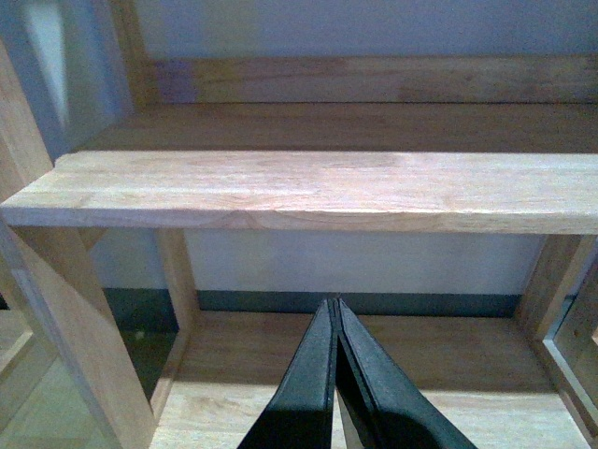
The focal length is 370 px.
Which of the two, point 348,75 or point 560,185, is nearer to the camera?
point 560,185

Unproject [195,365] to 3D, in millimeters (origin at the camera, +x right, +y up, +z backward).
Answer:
(-172, -227, -616)

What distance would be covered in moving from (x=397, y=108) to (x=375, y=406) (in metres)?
0.446

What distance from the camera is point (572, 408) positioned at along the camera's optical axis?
21.57 inches

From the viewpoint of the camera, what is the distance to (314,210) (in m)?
0.250

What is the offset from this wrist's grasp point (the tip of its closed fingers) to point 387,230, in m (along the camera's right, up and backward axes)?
(0.052, 0.021, -0.154)

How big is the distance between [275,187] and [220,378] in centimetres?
42.9

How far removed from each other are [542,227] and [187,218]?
24.3 centimetres

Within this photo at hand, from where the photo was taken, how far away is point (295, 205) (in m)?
0.255

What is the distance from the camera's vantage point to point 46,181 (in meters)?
0.286

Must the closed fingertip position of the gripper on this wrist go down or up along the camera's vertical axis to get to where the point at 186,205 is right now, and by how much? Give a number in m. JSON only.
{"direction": "up", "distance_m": 0.039}

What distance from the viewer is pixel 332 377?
0.071m

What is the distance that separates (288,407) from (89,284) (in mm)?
349

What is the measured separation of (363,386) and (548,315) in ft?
2.227

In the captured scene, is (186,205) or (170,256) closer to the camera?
(186,205)

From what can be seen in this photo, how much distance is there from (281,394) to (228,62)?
47.7cm

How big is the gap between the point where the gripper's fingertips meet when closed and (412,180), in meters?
0.212

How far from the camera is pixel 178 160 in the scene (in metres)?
0.326

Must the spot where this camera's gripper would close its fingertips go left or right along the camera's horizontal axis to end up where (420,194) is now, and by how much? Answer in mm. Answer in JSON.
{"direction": "right", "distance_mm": 80}

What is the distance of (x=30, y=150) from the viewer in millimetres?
284

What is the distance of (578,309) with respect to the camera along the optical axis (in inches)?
22.71

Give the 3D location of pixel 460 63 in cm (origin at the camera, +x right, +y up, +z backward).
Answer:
(19.8, 20.4, -45.4)

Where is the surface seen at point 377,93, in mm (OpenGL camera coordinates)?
(100, 174, -476)

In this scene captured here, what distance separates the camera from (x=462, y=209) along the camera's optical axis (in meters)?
0.250

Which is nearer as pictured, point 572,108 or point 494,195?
point 494,195
